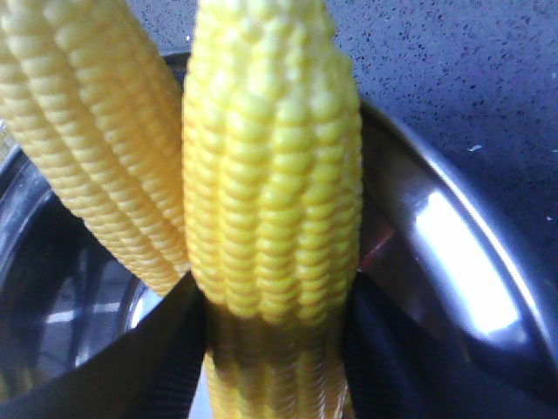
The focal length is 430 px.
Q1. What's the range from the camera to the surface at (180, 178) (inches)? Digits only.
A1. 4.4

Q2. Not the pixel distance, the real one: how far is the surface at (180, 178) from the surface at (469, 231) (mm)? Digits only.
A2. 69

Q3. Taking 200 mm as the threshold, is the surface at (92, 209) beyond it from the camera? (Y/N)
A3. N.

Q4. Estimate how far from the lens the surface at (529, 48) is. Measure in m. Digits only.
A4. 0.204

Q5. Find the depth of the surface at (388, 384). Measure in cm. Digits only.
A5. 6.8

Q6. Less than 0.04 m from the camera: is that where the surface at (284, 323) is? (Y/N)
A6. N.

